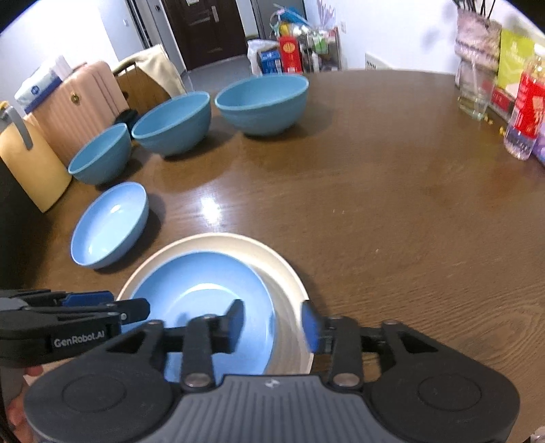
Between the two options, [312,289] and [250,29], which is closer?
[312,289]

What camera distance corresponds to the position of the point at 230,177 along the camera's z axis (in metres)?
0.34

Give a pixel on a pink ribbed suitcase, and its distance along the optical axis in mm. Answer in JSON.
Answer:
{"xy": [81, 102], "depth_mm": 393}

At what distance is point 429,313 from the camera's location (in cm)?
19.2

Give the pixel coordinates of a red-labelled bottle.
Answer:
[526,112]

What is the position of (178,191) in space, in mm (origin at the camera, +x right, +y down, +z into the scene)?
(-140, -81, 350)

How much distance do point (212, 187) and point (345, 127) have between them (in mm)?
233

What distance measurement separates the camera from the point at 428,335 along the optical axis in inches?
7.18

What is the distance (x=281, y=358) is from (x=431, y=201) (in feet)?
0.80

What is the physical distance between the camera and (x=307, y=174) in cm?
31.9

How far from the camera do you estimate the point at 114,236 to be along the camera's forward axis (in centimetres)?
31.9

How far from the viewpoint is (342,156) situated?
32.8 cm

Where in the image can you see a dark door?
(207, 30)

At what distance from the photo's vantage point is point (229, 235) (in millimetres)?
242

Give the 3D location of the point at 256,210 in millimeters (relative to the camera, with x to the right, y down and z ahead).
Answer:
(-20, -43, 298)

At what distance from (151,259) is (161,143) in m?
0.21

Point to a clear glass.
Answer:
(473,99)

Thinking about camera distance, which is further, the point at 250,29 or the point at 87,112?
the point at 250,29

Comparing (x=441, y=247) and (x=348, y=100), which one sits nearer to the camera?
(x=441, y=247)

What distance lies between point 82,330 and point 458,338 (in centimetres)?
27.9

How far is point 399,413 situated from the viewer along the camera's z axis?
41mm
